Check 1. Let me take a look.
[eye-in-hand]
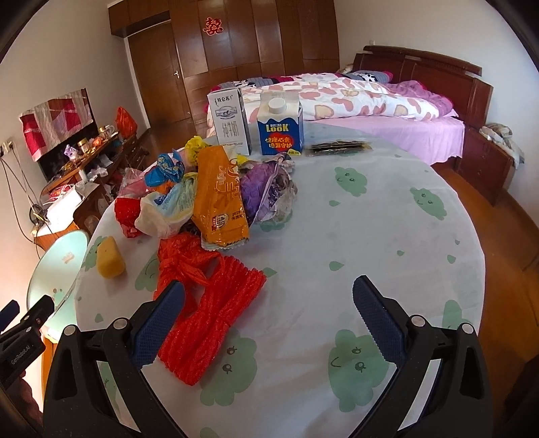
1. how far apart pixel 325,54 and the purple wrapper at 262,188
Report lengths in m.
Somewhere around 3.932 m.
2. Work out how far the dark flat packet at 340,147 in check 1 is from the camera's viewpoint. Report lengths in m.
Around 0.335 m.
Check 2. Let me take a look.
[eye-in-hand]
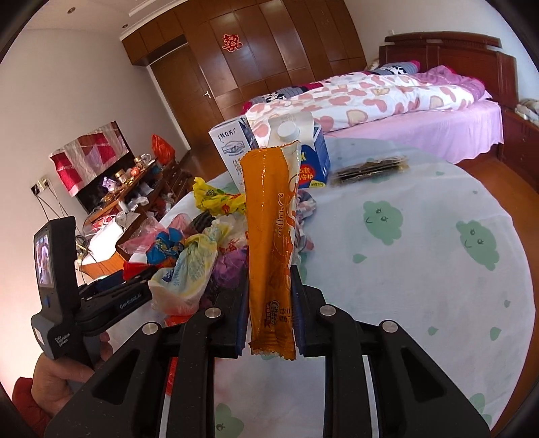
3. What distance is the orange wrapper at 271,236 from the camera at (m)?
Depth: 0.101 m.
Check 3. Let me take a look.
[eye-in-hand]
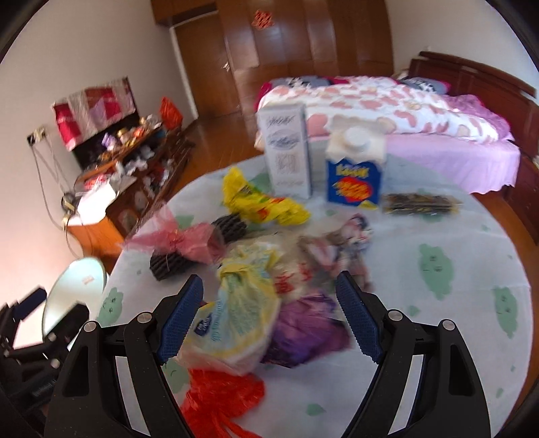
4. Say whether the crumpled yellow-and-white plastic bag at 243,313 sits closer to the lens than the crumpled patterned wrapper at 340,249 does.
Yes
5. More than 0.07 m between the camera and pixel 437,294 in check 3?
Yes
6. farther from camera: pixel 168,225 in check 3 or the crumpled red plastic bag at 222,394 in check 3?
Looks like pixel 168,225 in check 3.
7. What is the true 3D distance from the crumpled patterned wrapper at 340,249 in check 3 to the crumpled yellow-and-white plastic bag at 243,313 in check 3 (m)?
My estimate is 0.098 m.
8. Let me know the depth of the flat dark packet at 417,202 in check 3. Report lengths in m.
It's about 0.221 m away.
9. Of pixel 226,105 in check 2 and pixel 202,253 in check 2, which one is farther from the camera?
Pixel 226,105 in check 2 sits farther back.
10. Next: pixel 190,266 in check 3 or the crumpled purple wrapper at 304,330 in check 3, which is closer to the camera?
The crumpled purple wrapper at 304,330 in check 3 is in front.
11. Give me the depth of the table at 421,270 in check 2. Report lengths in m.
That's 0.146 m.
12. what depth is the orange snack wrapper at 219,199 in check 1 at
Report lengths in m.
Approximately 0.182 m.
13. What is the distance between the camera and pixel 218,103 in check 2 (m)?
Roughly 2.946 m from the viewpoint.
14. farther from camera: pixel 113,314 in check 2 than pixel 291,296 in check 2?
Yes
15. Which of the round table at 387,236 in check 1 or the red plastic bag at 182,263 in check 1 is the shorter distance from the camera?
The red plastic bag sits closer.
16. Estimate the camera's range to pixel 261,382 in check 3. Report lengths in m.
Close to 0.128 m.
